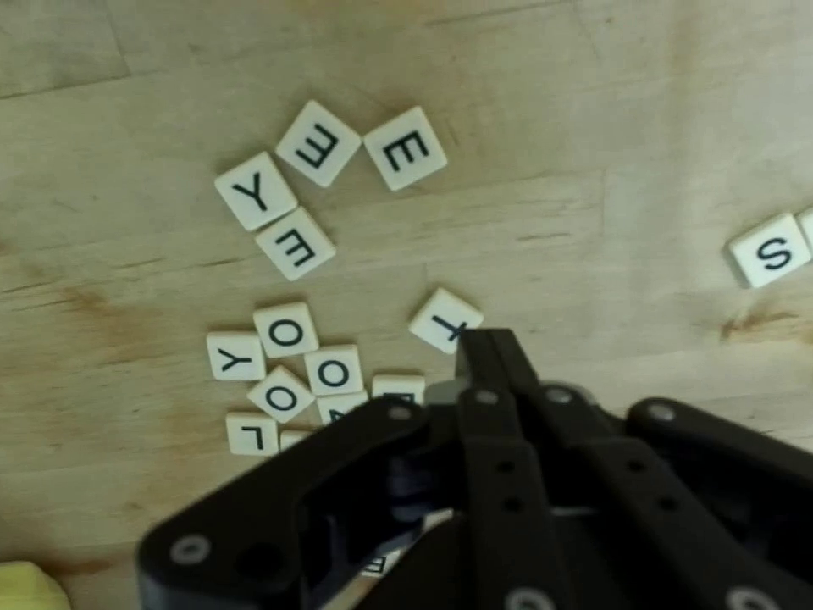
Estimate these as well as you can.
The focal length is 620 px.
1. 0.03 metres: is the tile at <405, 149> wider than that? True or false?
false
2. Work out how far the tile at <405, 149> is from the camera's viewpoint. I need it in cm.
17.7 centimetres
